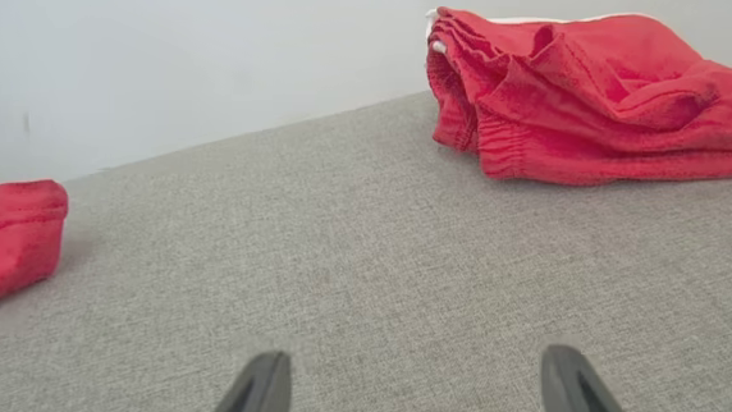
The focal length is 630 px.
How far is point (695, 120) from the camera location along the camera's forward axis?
0.26 meters

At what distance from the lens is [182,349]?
224 mm

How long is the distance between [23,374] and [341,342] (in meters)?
0.12

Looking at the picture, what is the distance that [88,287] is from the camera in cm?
27.4

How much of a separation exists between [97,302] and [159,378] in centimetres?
6.4

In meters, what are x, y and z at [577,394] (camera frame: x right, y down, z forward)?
(0.033, 0.029, 0.092)

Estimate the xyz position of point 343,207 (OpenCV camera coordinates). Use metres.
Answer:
(-0.010, 0.001, 0.296)

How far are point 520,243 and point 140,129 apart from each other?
42.9 cm

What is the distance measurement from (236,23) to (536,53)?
1.181 feet

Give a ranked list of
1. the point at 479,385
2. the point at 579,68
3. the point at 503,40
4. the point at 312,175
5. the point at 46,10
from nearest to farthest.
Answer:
the point at 479,385 → the point at 579,68 → the point at 503,40 → the point at 312,175 → the point at 46,10

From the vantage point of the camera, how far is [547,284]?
0.22 metres

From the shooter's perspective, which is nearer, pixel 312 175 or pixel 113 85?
pixel 312 175

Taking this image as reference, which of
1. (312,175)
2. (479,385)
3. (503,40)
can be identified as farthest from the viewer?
(312,175)

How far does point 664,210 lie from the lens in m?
0.25

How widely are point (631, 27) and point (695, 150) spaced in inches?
5.08

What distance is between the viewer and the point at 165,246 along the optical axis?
0.965 feet

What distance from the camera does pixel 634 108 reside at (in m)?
0.26

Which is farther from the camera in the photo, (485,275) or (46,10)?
(46,10)

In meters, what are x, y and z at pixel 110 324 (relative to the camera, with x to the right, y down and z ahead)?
(-0.097, 0.045, 0.246)

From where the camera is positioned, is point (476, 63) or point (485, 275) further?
point (476, 63)

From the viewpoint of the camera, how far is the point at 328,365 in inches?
8.05

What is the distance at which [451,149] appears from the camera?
32.5 centimetres

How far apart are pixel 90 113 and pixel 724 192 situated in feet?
1.63
